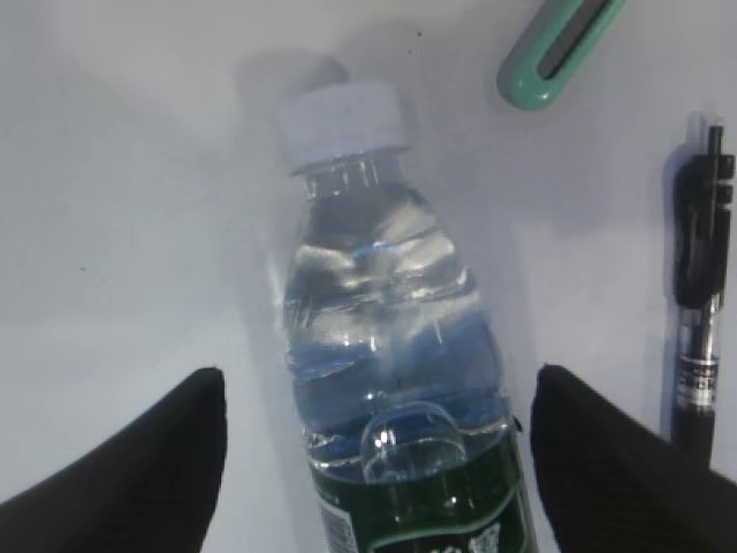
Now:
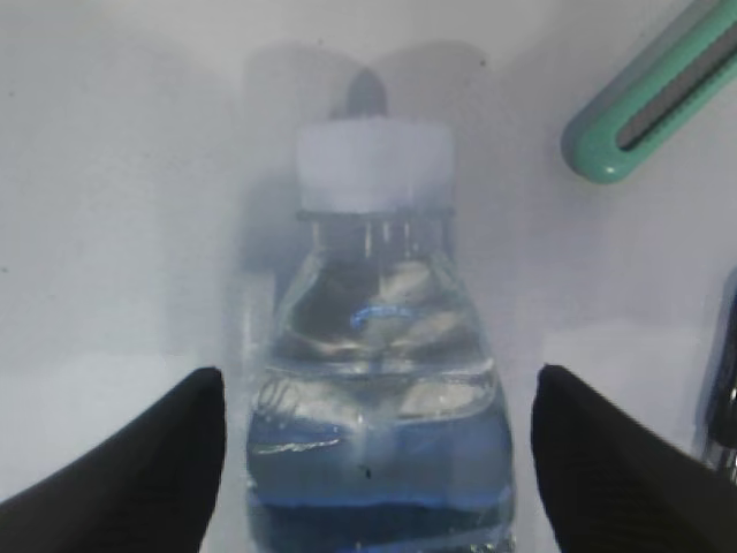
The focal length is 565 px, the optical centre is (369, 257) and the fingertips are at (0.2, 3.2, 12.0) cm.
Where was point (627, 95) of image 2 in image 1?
[539, 36]
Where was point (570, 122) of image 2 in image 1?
[501, 67]
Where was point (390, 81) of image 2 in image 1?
[351, 63]
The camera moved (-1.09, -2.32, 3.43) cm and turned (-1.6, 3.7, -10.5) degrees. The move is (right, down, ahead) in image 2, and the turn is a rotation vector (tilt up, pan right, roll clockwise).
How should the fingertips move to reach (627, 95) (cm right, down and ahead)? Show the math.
Same point in image 1: (539, 36)
Lens distortion: small
Without the rotation = (539, 36) rotated by (1.6, -3.7, 10.5) degrees = (540, 53)
Shift in x = 540 - 627 = -87 px
Pixels from centre = 540 - 369 = 171 px
Depth = (focal length * move right - pixels from centre * move ahead) / shift = (565 * (-1.09) - 171 * 3.43) / (-87) = (-615.85 - 586.53) / (-87) = -1202.38 / (-87) = 13.8 cm
Right of the camera = (x - centre x) * depth / focal length = (627 - 369) * 13.8 / 565 = 6.3 cm
Down from the camera = (y - centre y) * depth / focal length = (95 - 257) * 13.8 / 565 = -4.0 cm
Offset = (right, down, depth) - fingertips = (6.3, -4.0, 13.8) - (0.2, 3.2, 12.0) = (6.1, -7.2, 1.8) cm
Between the fingers? no
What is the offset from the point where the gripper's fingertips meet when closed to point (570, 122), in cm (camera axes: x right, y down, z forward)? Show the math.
Same point in image 1: (501, 67)
Lens distortion: small
Without the rotation = (501, 67) rotated by (1.6, -3.7, 10.5) degrees = (498, 76)
Shift in x = 498 - 570 = -72 px
Pixels from centre = 498 - 369 = 129 px
Depth = (focal length * move right - pixels from centre * move ahead) / shift = (565 * (-1.09) - 129 * 3.43) / (-72) = (-615.85 - 442.47) / (-72) = -1058.32 / (-72) = 14.7 cm
Right of the camera = (x - centre x) * depth / focal length = (570 - 369) * 14.7 / 565 = 5.2 cm
Down from the camera = (y - centre y) * depth / focal length = (122 - 257) * 14.7 / 565 = -3.5 cm
Offset = (right, down, depth) - fingertips = (5.2, -3.5, 14.7) - (0.2, 3.2, 12.0) = (5.0, -6.7, 2.7) cm
Between the fingers? no
